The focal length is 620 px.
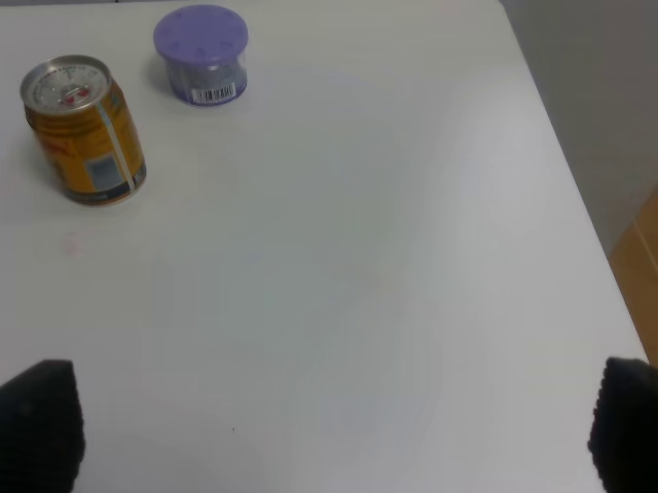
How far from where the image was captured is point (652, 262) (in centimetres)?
134.1

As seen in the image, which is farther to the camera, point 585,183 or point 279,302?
point 585,183

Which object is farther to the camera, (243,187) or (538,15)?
(538,15)

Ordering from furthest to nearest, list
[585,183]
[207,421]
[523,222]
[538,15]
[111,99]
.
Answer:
[585,183] → [538,15] → [523,222] → [111,99] → [207,421]

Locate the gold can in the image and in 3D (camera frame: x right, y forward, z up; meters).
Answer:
(84, 131), at (-0.161, 0.415, 0.079)

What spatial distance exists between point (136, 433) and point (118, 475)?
0.080 ft

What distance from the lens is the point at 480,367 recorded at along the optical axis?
40.0 centimetres

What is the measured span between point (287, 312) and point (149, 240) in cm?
11.9

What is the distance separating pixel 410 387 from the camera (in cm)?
39.0

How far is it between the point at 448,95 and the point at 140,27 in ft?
0.992

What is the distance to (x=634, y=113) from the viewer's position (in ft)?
2.905

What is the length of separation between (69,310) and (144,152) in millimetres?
150

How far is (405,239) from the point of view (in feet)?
1.505

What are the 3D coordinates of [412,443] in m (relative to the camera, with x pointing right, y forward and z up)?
(0.051, 0.370, -0.115)

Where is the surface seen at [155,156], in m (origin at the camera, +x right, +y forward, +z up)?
(-0.138, 0.503, 0.076)

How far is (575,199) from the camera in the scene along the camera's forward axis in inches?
19.06

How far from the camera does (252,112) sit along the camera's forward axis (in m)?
0.536

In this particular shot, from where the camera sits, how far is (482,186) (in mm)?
491
